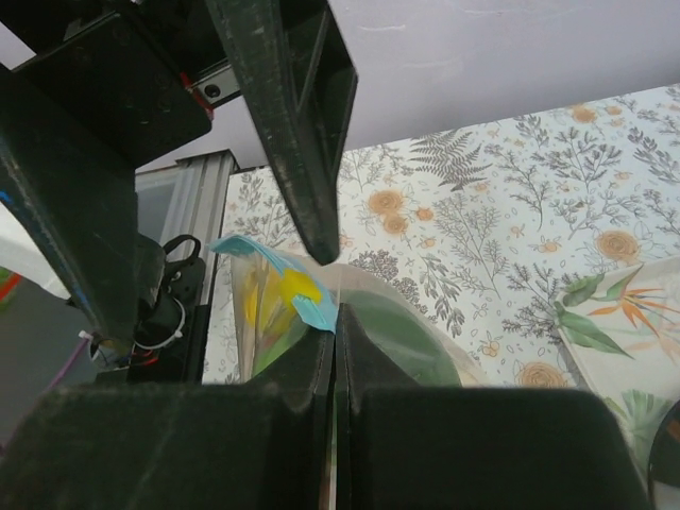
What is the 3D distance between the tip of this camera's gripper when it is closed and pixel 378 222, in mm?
386

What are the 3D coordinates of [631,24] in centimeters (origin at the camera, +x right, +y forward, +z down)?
(37.7, 53.5, -30.4)

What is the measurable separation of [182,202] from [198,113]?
1.669 ft

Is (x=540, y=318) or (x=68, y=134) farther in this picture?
(x=540, y=318)

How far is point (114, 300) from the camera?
12.5 centimetres

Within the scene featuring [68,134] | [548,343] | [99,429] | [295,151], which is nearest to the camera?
[99,429]

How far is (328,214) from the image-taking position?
0.11 metres

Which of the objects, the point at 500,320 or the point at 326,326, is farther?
the point at 500,320

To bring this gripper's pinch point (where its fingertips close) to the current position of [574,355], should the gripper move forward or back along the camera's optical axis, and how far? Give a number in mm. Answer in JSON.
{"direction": "forward", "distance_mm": 226}

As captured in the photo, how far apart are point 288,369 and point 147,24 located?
0.12 meters

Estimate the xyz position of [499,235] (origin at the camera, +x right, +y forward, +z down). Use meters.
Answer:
(0.183, 0.477, -0.028)

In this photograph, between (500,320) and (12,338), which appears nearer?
(500,320)

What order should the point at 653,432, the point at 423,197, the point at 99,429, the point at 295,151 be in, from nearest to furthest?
the point at 99,429, the point at 295,151, the point at 653,432, the point at 423,197

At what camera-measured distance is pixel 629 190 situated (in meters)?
0.48

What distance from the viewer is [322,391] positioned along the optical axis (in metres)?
0.07

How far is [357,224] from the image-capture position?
531 millimetres

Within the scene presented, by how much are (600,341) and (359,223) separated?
0.950ft

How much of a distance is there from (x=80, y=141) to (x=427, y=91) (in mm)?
540

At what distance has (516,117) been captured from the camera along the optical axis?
1.938 ft

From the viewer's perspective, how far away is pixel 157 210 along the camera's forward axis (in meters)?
0.63

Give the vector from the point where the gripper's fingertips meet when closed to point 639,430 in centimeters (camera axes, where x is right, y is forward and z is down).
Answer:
(24.3, 18.4, 11.9)

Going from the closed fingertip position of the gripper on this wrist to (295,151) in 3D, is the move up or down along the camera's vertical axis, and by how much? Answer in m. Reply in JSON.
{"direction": "up", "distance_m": 0.046}

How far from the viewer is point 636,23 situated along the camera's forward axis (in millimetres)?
535

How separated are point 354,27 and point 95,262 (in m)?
0.50

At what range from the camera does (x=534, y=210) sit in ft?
1.60

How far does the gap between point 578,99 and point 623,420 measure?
1.555 feet

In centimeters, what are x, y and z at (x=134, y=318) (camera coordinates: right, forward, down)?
(-6.5, 13.2, 1.9)
